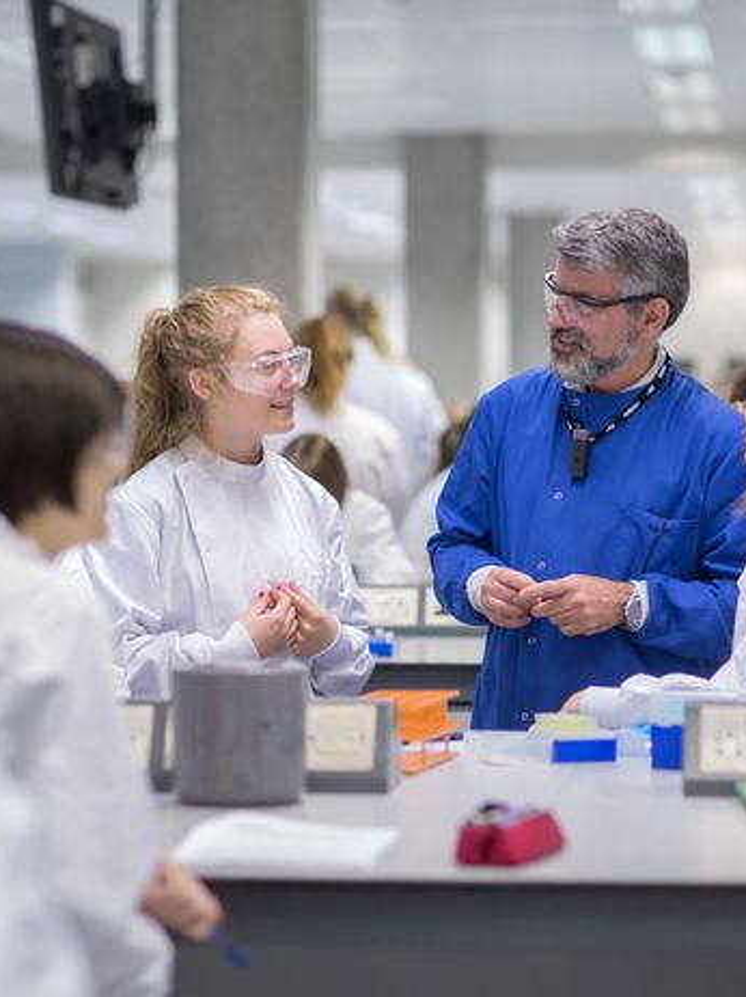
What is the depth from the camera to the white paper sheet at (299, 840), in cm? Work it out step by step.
Opposite edges: (182, 839), (395, 843)
Actual size across the view ≈ 27.1 cm
Size in the image = √((395 − 182)² + (843 − 839)²) = 213 px
Focal length ≈ 2100 px
Distance from the camera = focal length × actual size ÷ size in the image = 2100 × 27.1 ÷ 213 = 267.2 cm
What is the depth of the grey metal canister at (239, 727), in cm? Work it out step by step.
Opposite edges: (239, 665), (239, 806)
Actual size across the view ≈ 19.6 cm
Size in the image = 806 − 665 = 141 px
Distance from the camera = focal length × actual size ÷ size in the image = 2100 × 19.6 ÷ 141 = 291.9 cm
